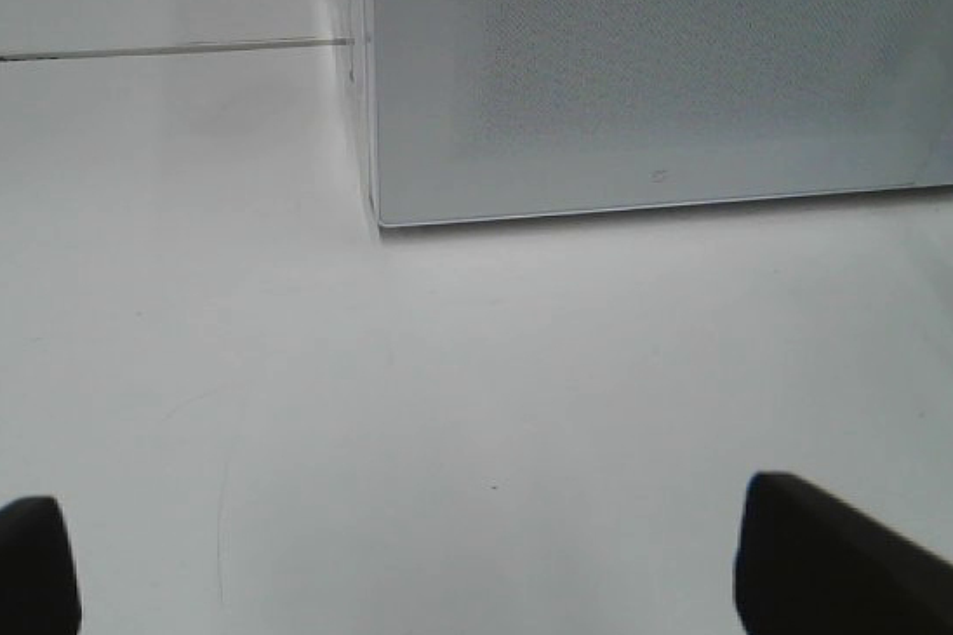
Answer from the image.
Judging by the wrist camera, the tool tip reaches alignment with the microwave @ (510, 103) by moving up.
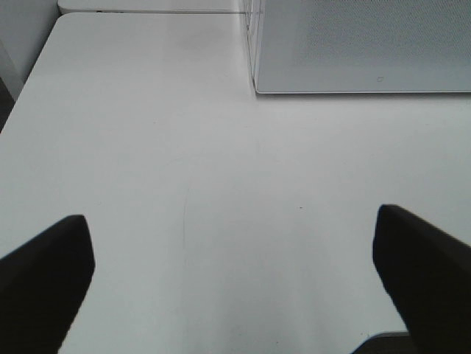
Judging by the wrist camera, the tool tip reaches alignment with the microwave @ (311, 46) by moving up.
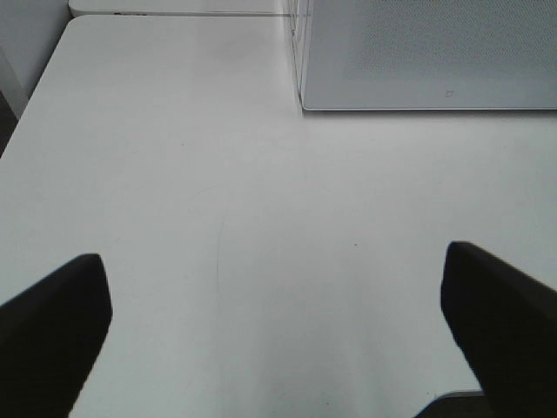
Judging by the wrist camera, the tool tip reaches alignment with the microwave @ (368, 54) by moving up.
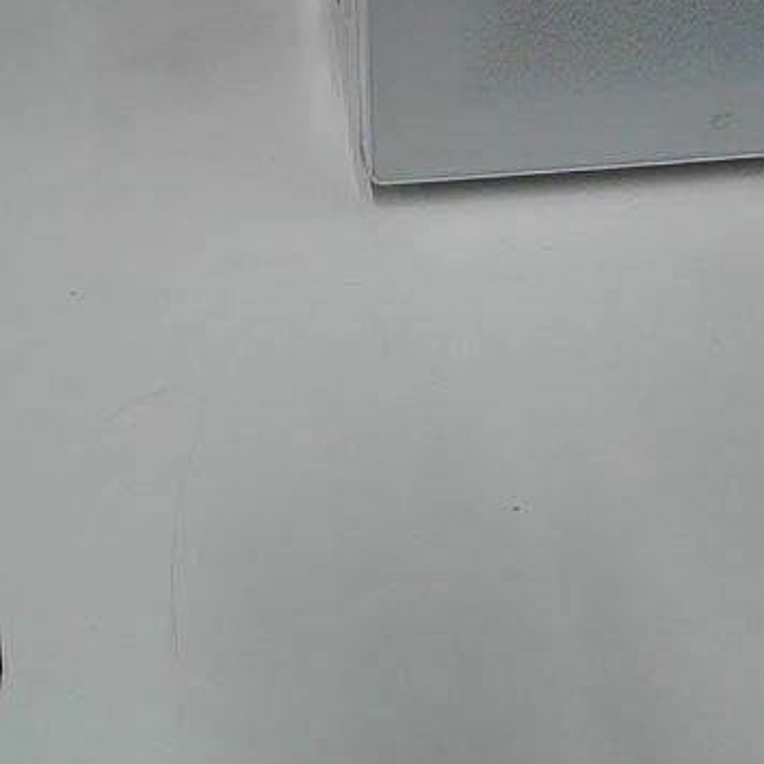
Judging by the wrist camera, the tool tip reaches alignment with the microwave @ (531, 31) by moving up.
